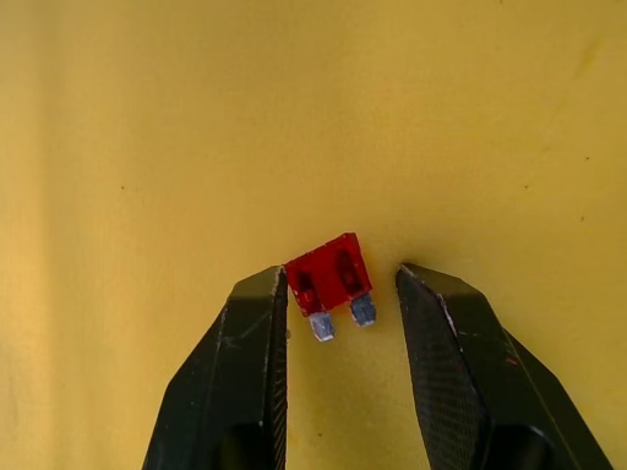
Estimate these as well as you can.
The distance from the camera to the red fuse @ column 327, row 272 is 100 mm.
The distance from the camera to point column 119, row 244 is 124 mm.
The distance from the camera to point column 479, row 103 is 93 mm.
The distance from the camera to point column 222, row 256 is 111 mm.
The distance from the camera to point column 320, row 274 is 101 mm.
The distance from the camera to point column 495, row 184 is 91 mm.
